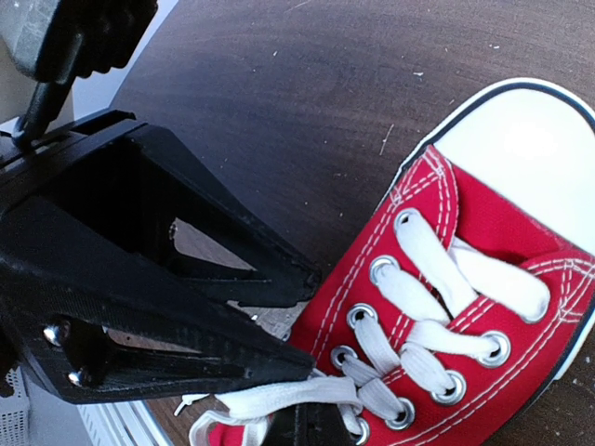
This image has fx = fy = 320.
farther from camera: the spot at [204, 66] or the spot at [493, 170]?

the spot at [204, 66]

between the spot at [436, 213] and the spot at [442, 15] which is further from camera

the spot at [442, 15]

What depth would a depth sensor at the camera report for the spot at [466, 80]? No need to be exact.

135 mm

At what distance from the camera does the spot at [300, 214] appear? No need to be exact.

168 mm

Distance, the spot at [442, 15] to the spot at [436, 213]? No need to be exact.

147 mm

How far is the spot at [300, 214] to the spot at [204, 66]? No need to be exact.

209 mm

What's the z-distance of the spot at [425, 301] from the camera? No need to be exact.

83 mm

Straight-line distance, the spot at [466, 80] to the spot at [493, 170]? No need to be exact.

84 mm

